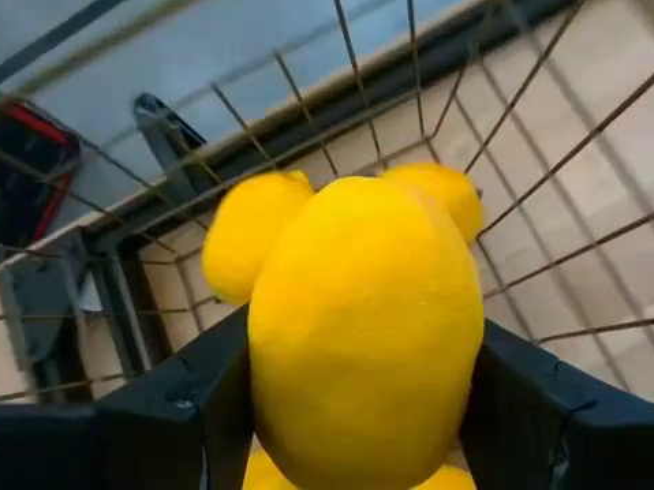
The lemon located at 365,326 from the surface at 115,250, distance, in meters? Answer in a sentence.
In the real scene, the lemon located at 365,326 and the surface at 115,250 are separated by 0.199 m, point to point.

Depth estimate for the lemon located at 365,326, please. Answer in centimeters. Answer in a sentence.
From the lens, the lemon located at 365,326 is about 7.8 cm away.

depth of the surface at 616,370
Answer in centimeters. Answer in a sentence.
Measured from the camera, the surface at 616,370 is 19.5 cm away.

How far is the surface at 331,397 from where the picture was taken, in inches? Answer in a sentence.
The range from the camera to the surface at 331,397 is 3.1 in.

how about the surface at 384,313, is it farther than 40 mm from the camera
yep

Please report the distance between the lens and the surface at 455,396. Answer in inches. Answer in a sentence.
Seen from the camera, the surface at 455,396 lies at a depth of 3.2 in.

